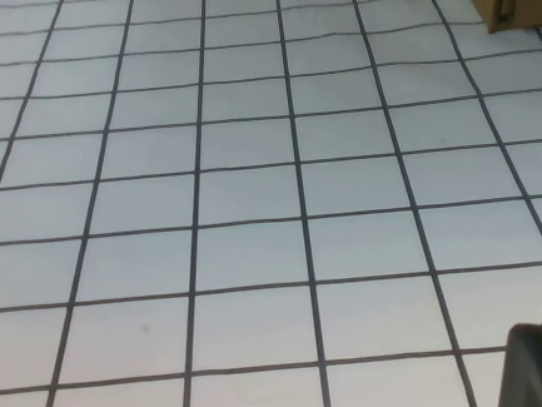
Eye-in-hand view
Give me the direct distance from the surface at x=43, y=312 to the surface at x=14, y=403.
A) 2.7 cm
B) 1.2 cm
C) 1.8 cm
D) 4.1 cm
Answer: D
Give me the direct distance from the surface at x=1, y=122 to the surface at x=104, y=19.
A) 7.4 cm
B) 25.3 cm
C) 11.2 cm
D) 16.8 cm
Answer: C
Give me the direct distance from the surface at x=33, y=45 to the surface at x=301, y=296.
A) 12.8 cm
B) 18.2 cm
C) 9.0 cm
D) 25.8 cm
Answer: D
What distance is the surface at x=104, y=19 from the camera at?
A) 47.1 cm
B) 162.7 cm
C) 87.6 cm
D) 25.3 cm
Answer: A
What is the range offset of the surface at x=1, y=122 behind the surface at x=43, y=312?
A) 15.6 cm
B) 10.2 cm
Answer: B
